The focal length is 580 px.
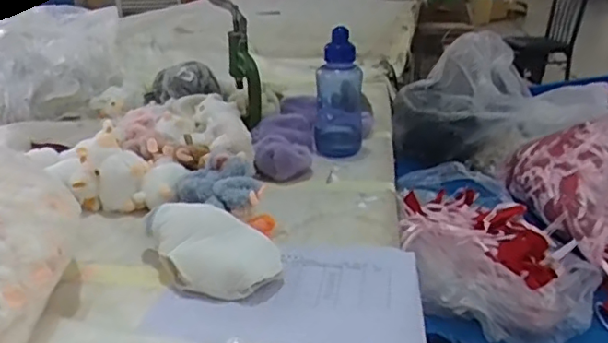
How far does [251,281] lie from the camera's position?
0.677 metres

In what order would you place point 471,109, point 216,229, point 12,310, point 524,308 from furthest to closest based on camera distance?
1. point 471,109
2. point 524,308
3. point 216,229
4. point 12,310

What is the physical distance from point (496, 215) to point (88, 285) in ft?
2.307

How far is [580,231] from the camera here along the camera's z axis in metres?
1.083

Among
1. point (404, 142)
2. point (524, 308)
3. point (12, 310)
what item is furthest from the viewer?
point (404, 142)

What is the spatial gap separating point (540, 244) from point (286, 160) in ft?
1.469

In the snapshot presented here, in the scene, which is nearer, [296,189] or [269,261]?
[269,261]

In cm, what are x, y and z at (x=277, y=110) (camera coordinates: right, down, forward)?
(-5.4, -12.7, 120.4)

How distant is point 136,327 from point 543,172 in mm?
912

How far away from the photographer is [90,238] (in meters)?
0.797

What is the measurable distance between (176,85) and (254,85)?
0.270 m

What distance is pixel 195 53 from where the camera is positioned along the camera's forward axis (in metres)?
1.828

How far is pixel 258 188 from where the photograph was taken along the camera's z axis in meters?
0.836

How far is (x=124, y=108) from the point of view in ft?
4.130

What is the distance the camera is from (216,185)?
846mm

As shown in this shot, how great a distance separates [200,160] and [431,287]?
0.410 metres

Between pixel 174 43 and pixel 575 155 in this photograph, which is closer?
pixel 575 155

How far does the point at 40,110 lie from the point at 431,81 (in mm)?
912

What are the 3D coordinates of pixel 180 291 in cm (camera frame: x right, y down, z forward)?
(-14.8, 14.3, 69.3)

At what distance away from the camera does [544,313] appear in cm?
83.0

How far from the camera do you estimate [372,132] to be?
3.893 feet

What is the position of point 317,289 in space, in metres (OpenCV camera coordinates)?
(0.016, 0.140, 0.692)

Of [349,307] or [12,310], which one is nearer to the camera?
[12,310]
